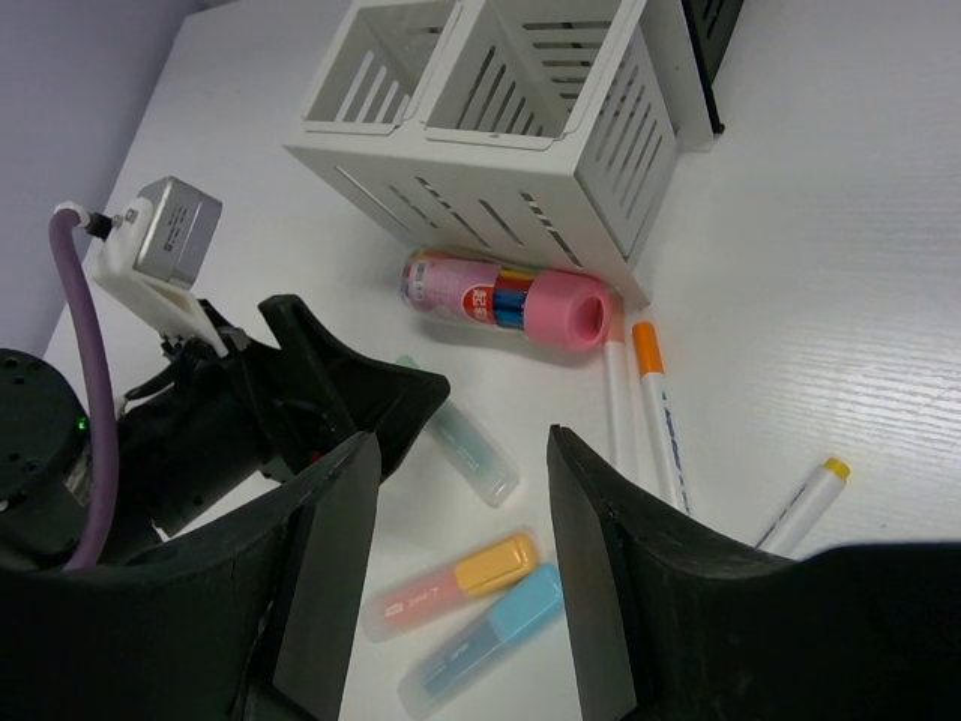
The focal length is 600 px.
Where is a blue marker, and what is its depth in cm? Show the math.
Pixel: (532, 604)
Endpoints: (469, 625), (497, 660)
Apparent size = sqrt((497 - 469)**2 + (660 - 625)**2) = 45 px
Actual size ~ 2.3 cm
Distance = focal length * actual size / apparent size = 600 * 2.3 / 45 = 30.7 cm
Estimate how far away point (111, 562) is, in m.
0.225
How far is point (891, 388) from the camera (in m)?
0.266
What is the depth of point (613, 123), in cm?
25.2
